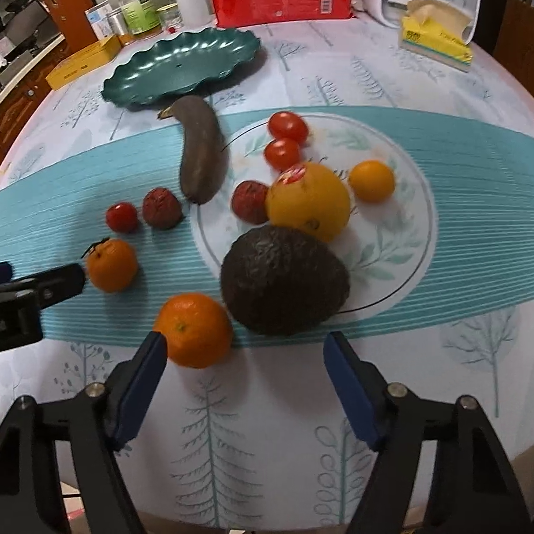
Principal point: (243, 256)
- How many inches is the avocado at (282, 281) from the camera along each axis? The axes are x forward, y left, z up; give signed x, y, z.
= (5.0, -0.7, -0.3)
